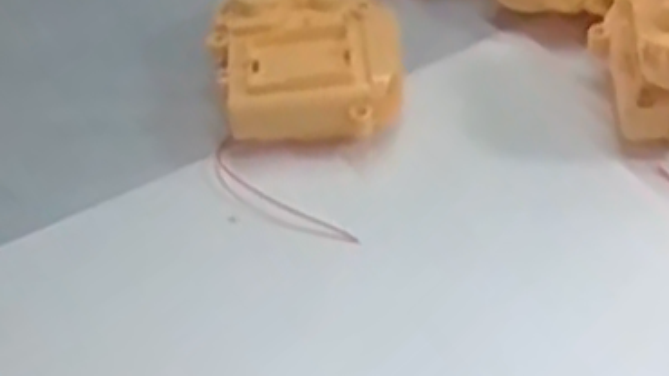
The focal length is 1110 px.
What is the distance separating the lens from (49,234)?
407mm

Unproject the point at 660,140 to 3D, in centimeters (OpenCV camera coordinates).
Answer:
(11.8, -1.7, 39.9)

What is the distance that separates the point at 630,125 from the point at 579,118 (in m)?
0.03

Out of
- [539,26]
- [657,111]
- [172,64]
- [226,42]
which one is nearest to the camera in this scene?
[657,111]

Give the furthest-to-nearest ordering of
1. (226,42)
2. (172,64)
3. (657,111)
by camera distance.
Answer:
(172,64) → (226,42) → (657,111)

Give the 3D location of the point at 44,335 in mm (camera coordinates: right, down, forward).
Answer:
(-118, 60, 458)

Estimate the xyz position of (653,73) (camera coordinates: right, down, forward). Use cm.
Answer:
(10.8, -3.9, 37.3)

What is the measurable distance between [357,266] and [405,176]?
0.06 metres

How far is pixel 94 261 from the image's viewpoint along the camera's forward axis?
435 millimetres

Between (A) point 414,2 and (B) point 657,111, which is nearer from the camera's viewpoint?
(B) point 657,111

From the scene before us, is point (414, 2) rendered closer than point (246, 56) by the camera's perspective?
No

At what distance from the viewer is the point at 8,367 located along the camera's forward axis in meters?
0.47

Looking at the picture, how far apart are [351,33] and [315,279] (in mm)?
107

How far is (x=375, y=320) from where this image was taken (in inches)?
19.39

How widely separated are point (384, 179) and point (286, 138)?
0.04 m

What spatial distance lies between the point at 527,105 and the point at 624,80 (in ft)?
0.15

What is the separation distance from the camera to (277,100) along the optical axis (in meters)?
0.41

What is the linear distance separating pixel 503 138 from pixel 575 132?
1.09 inches

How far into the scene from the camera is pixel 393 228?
0.45 meters

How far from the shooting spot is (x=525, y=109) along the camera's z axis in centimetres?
44.0

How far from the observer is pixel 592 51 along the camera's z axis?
1.426ft

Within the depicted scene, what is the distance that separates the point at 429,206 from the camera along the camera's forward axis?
443 mm
